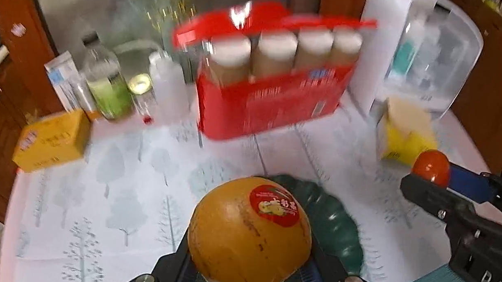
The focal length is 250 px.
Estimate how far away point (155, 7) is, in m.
0.416
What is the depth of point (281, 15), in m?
0.300
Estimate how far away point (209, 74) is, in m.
0.315
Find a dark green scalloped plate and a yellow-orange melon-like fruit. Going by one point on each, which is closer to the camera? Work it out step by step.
Dark green scalloped plate: at (346, 233), depth ≈ 34.5 cm
Yellow-orange melon-like fruit: at (247, 241), depth ≈ 8.1 cm
Compare the depths: 8.1 < 34.5
Answer: yellow-orange melon-like fruit
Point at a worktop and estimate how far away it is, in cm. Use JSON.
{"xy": [124, 188], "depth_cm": 39.8}
